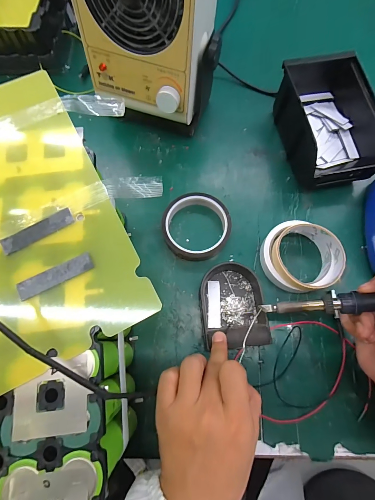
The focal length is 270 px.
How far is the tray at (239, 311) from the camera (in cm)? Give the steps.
Opposite edges: (234, 262), (234, 349)
True size ≈ 10.6 cm
Apparent size = 349 - 262 = 87 px
Depth = focal length · true size / apparent size = 270 · 10.6 / 87 = 32.9 cm
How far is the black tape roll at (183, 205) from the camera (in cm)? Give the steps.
Opposite edges: (161, 225), (231, 225)
True size ≈ 9.5 cm
Apparent size = 231 - 161 = 70 px
Depth = focal length · true size / apparent size = 270 · 9.5 / 70 = 36.6 cm
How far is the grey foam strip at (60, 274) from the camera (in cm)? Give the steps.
Opposite edges: (18, 293), (92, 259)
True size ≈ 6.4 cm
Apparent size = √((92 - 18)² + (293 - 259)²) = 81 px
Depth = focal length · true size / apparent size = 270 · 6.4 / 81 = 21.3 cm
